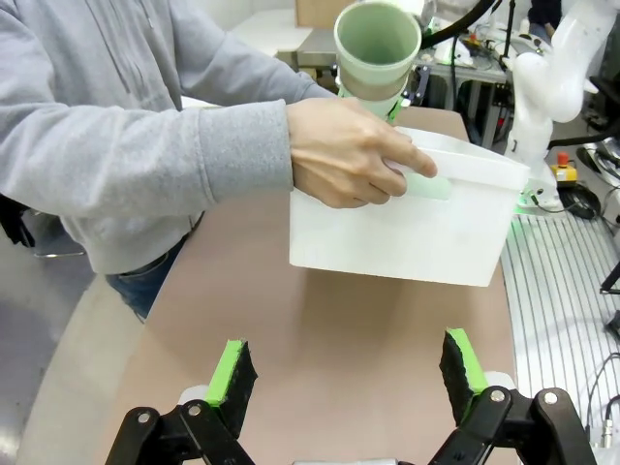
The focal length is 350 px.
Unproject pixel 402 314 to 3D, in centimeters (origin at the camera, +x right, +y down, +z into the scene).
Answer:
(14.4, 11.9, 53.2)

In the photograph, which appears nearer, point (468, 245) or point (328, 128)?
point (328, 128)

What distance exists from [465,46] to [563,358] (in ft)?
6.679

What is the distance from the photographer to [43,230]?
6.715ft

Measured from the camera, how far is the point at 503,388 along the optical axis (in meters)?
0.086

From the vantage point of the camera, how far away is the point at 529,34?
2.244m

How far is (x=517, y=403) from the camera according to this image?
84 mm

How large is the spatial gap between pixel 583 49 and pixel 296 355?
0.846 meters

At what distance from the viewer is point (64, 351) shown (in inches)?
56.48

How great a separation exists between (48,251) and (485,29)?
3660 millimetres

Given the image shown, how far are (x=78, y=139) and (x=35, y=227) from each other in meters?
2.591

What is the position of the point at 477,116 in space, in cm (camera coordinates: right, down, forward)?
(124.0, -91.1, 232.2)

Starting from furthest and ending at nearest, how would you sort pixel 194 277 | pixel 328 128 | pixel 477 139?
pixel 477 139, pixel 194 277, pixel 328 128

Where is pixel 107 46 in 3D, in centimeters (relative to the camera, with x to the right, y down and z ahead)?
(-29.5, -27.9, 39.4)

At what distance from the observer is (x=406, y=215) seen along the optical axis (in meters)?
0.342

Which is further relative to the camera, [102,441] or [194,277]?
[194,277]

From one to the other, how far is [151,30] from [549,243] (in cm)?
101.0

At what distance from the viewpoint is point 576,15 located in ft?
1.551

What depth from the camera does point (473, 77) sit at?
1729 millimetres

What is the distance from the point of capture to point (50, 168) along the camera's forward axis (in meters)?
0.265

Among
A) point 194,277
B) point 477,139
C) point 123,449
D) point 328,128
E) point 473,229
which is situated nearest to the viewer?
point 123,449

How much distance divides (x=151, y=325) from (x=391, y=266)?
40.8 centimetres
